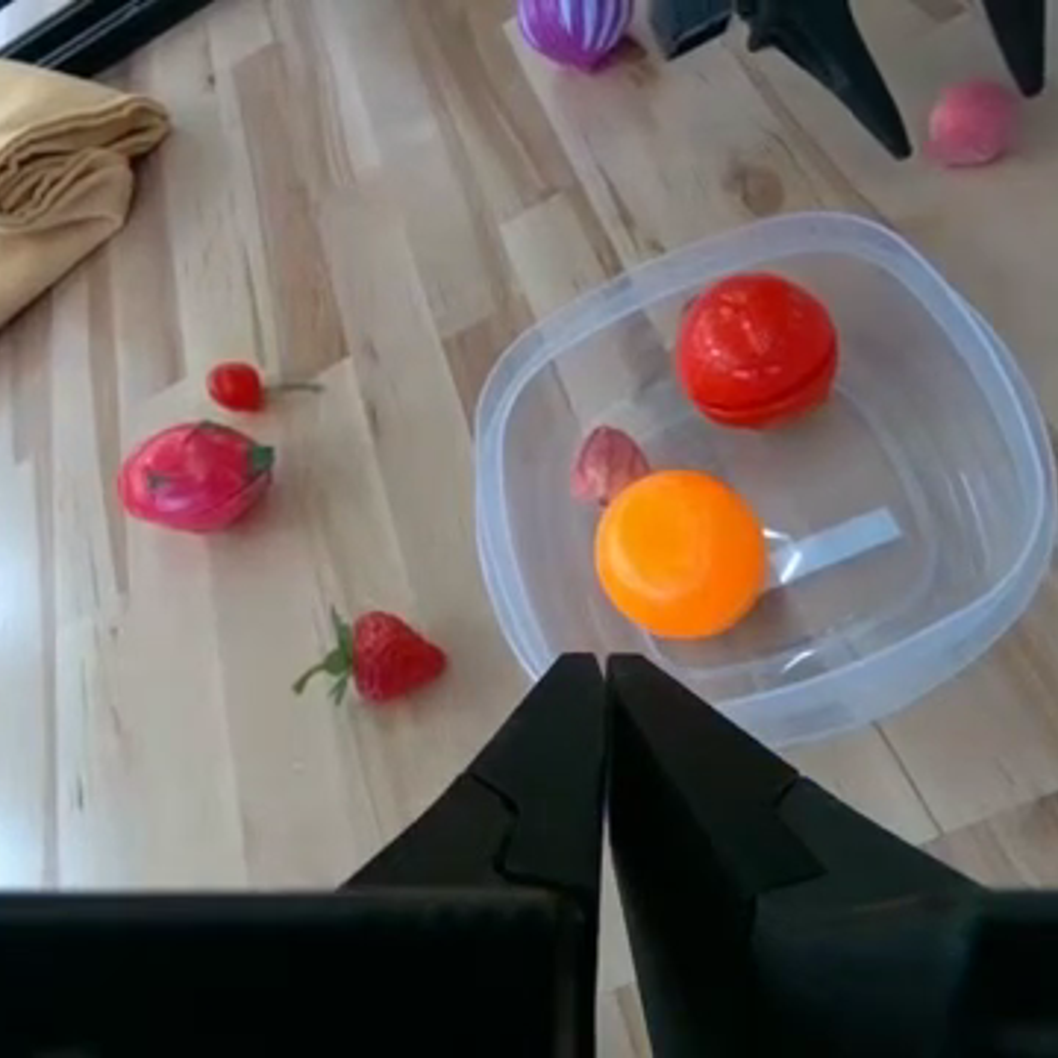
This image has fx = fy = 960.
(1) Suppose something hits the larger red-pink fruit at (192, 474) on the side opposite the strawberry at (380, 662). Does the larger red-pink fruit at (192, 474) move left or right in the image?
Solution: right
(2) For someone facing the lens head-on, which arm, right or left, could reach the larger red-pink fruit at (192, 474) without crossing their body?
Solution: right
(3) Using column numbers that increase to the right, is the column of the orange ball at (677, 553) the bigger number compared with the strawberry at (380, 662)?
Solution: yes
